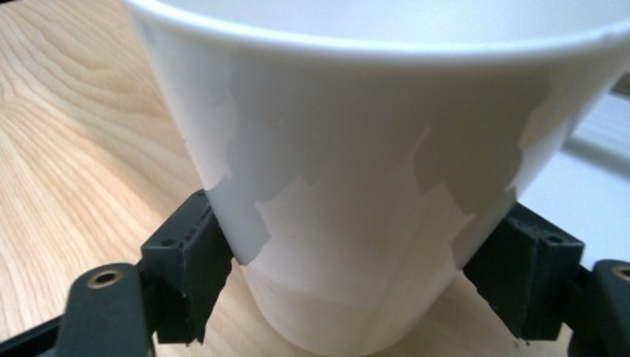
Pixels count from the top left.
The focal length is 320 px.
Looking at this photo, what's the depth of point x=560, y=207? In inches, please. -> 6.0 inches.
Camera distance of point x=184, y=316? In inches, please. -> 2.7 inches.
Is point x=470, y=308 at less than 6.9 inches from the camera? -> Yes.
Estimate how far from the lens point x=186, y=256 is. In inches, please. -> 2.6 inches.
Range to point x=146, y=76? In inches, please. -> 10.2 inches.
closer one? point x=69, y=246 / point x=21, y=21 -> Point x=69, y=246.
